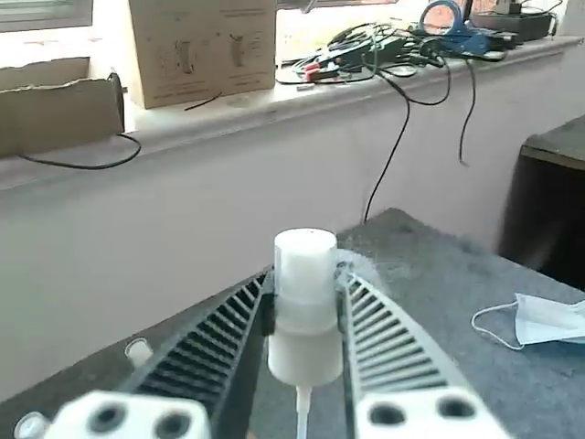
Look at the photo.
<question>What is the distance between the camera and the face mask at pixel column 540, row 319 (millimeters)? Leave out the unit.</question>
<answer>516</answer>
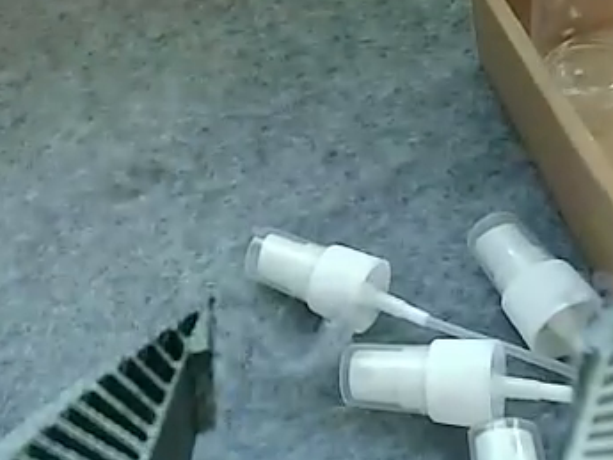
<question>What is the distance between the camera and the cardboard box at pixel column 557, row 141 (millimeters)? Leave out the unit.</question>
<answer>236</answer>
